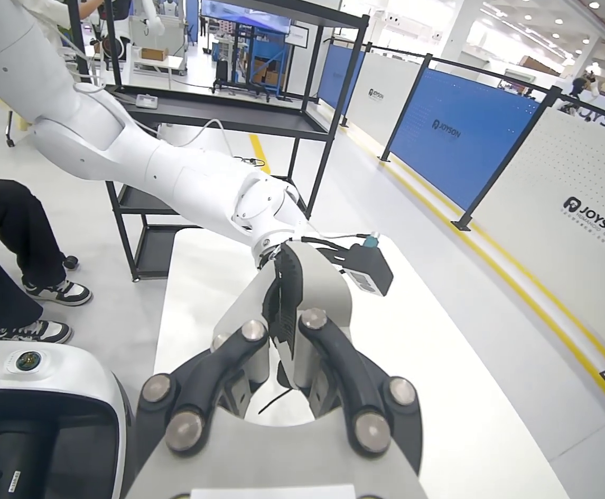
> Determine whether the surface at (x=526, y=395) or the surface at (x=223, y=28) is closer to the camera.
the surface at (x=526, y=395)
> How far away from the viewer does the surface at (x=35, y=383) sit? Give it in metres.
0.43 metres
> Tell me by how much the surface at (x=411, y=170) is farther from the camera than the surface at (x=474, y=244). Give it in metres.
0.43 metres
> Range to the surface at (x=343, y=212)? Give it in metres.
1.44 metres
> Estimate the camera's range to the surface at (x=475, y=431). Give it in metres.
0.40 metres
